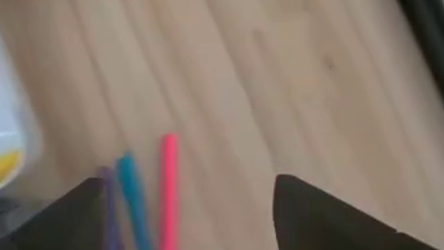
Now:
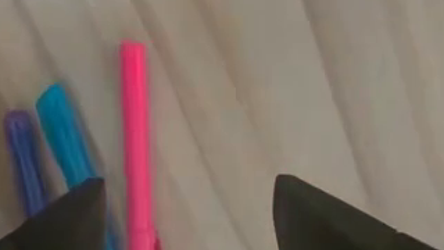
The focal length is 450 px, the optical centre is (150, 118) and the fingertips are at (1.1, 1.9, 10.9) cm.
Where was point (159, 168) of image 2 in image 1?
[182, 212]
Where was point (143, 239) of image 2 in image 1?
out of view
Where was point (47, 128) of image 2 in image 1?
[121, 178]
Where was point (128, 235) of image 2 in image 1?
out of view
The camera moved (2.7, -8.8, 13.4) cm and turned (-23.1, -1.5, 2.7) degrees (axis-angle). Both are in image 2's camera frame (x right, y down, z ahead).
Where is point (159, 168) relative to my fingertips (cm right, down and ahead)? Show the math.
In image 1: (182, 212)
Lens distortion: small
Corrected for the turn = (182, 212) rotated by (23.1, 1.5, -2.7) degrees = (194, 26)
Parallax in y = 26 - 168 = -142 px
Pixels from centre = 26 - 118 = -92 px
Depth = (focal length · move down - pixels from centre · move ahead) / parallax = (450 · (-8.8) - (-92) · 13.4) / (-142) = (-3960 - (-1232.8)) / (-142) = -2727.2 / (-142) = 19.2 cm
Right of the camera = (x - centre x) · depth / focal length = (159 - 150) · 19.2 / 450 = 0.4 cm
Down from the camera = (y - centre y) · depth / focal length = (168 - 118) · 19.2 / 450 = 2.1 cm
Offset = (right, down, depth) - fingertips = (0.4, 2.1, 19.2) - (1.1, 1.9, 10.9) = (-0.7, 0.2, 8.3) cm
Between the fingers? no
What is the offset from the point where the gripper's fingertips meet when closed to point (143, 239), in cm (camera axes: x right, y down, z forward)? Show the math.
In image 1: out of view, so can't triangulate
Estimated depth ≈ 19.1 cm
Right of the camera = (x - centre x) · depth / focal length = (143 - 150) · 19.1 / 450 = -0.3 cm
Down from the camera = (y - centre y) · depth / focal length = (239 - 118) · 19.1 / 450 = 5.1 cm
Offset = (right, down, depth) - fingertips = (-0.3, 5.1, 19.1) - (1.1, 1.9, 10.9) = (-1.4, 3.2, 8.2) cm
Between the fingers? no
